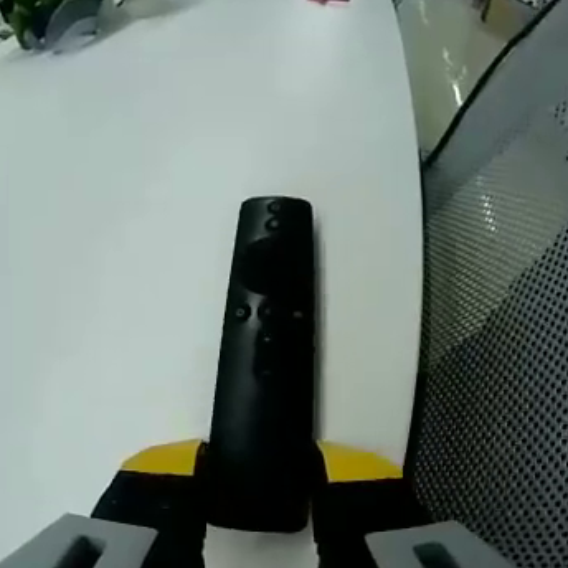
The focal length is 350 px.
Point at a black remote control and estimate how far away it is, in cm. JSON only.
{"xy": [261, 454], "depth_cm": 10.2}
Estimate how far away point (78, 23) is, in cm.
38.2
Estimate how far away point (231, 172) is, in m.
0.21
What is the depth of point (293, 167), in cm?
21.6
